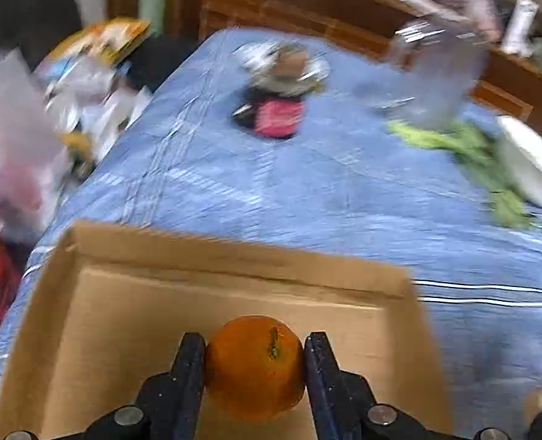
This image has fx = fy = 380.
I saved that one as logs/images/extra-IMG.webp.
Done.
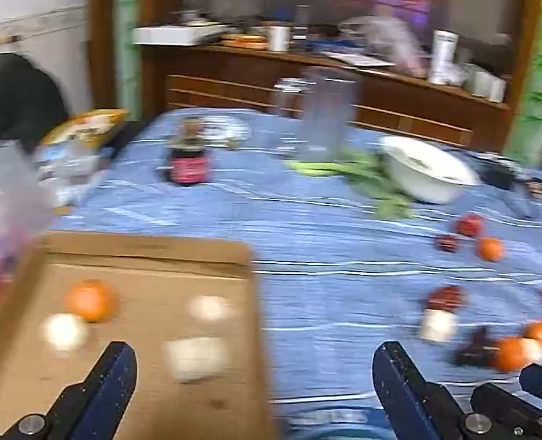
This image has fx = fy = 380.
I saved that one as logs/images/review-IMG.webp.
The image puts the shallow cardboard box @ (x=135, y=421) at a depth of 21.3 centimeters.
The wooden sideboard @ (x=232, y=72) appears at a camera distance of 112.0 centimeters.
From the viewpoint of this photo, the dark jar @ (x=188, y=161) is 47.6 centimeters away.
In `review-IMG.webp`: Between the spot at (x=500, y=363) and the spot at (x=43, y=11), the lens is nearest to the spot at (x=500, y=363).
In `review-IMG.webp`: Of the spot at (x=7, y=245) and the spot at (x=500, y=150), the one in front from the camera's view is the spot at (x=7, y=245).
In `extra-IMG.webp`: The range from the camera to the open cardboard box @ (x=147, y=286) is 20.5 centimeters.
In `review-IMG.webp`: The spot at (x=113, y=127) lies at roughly 114.6 centimeters from the camera.
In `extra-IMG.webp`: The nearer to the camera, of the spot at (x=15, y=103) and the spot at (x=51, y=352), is the spot at (x=51, y=352).
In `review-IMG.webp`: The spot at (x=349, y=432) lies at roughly 23.1 centimeters from the camera.
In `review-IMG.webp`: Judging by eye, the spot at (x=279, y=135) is 66.1 centimeters from the camera.
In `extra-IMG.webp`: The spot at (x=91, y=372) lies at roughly 16.2 centimeters from the camera.
